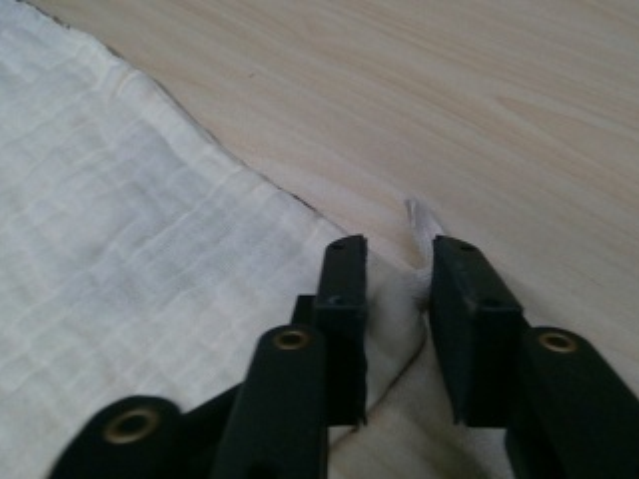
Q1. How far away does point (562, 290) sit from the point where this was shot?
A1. roughly 11.0 cm

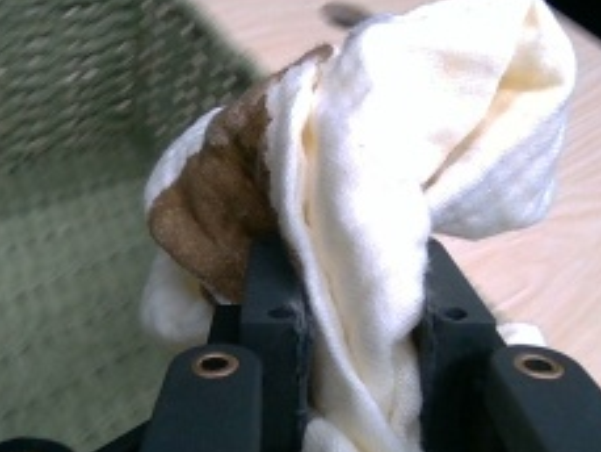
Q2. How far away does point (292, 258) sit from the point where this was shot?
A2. roughly 9.0 cm

